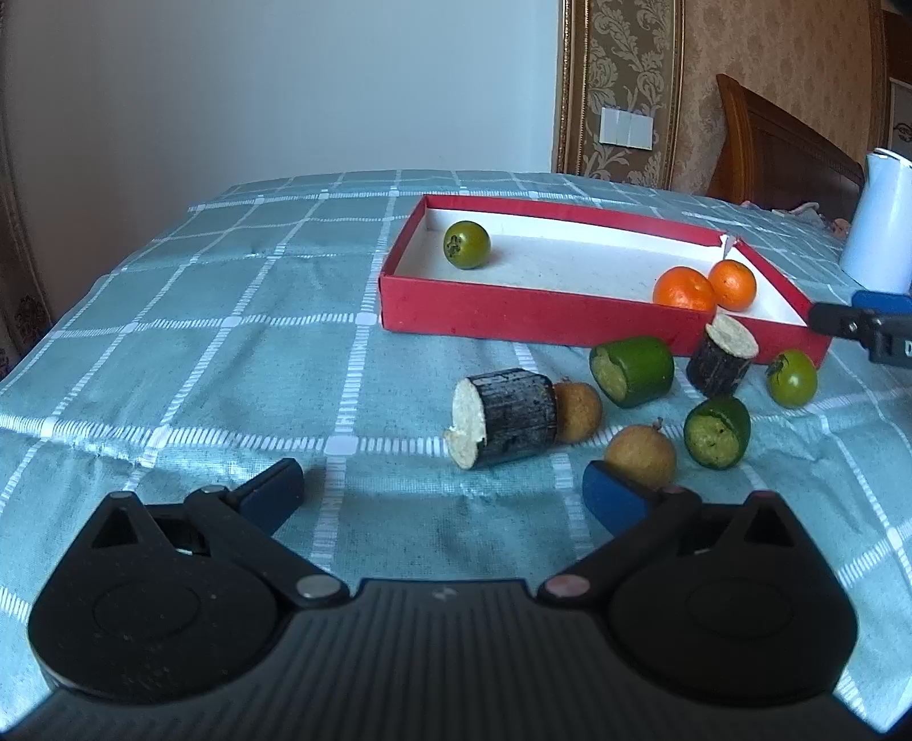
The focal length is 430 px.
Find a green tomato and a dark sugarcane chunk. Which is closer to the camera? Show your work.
Green tomato: pixel (467, 243), depth ≈ 29.0 cm
Dark sugarcane chunk: pixel (505, 412), depth ≈ 14.8 cm
Compare the depths: 14.8 < 29.0
Closer: dark sugarcane chunk
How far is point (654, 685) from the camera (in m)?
0.037
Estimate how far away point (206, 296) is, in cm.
28.1
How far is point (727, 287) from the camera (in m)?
0.270
